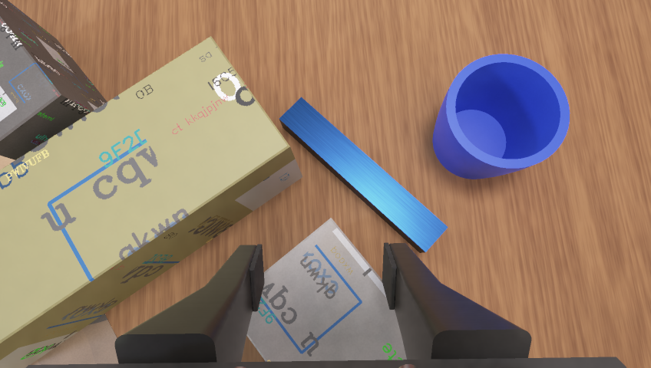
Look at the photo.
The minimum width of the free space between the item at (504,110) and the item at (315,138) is 27 millimeters.
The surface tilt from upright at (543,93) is 3°.
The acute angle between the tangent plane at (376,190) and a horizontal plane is 0°.
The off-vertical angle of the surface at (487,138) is 90°.
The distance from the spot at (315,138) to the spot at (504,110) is 110 millimeters.
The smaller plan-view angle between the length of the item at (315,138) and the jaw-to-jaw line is 44°.
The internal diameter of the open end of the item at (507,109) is 49 millimeters.
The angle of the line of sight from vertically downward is 11°.
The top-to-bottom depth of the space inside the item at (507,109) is 48 millimeters.
